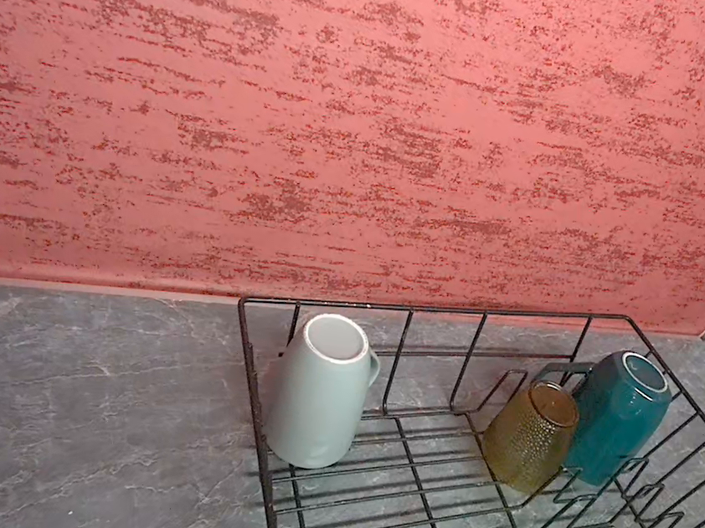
- Determine whether the teal mug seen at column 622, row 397 must move left or right to become horizontally centred in the image.
- left
- Where the teal mug seen at column 622, row 397 currently is, that's where the brown cup seen at column 527, row 436 should go; what's the move in the camera's left/right, up/down and forward/back directions?
- right: 9.1 cm, then up: 2.8 cm, then forward: 1.6 cm
